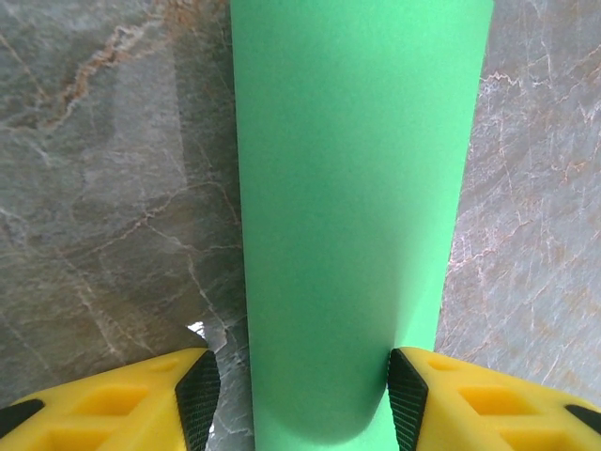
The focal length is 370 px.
The surface at column 109, row 96 appears at a camera distance of 65 millimetres.
The surface at column 63, row 52 appears at a camera distance of 60 millimetres.
The surface at column 319, row 245 appears at a camera distance of 78 millimetres.
The surface at column 406, row 106 appears at a camera distance of 73 millimetres.
